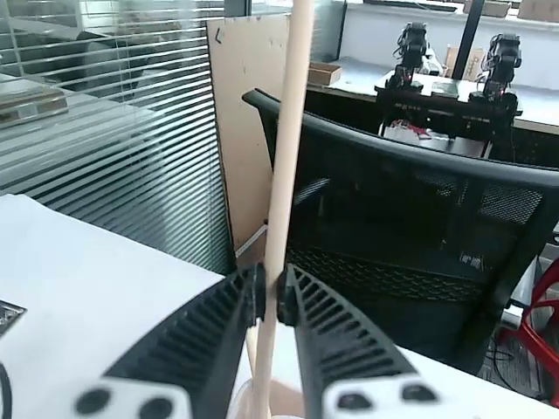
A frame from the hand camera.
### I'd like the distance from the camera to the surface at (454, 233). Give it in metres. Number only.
0.646

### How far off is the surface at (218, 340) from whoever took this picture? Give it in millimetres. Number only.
95

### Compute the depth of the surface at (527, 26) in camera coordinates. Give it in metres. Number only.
1.580

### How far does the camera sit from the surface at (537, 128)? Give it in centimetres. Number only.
126.7

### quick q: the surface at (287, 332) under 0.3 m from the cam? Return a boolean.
False

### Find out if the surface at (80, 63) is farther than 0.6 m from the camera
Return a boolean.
True

